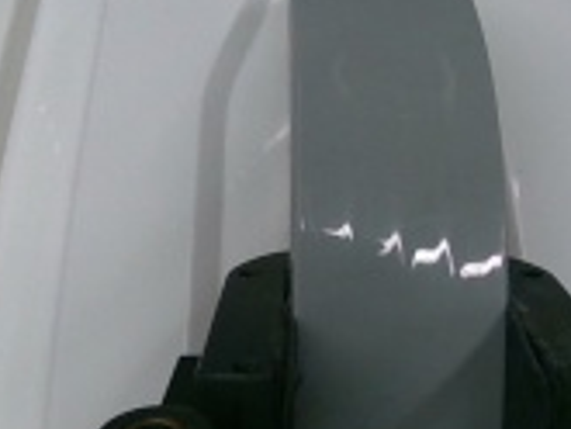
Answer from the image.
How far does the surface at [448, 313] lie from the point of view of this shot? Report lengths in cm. About 8.8 cm
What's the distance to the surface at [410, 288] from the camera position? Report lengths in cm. About 8.9 cm
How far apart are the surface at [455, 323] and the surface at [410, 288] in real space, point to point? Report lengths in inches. About 0.3 in
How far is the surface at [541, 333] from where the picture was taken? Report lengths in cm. About 8.2 cm
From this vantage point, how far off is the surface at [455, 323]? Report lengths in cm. About 8.8 cm
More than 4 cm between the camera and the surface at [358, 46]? Yes
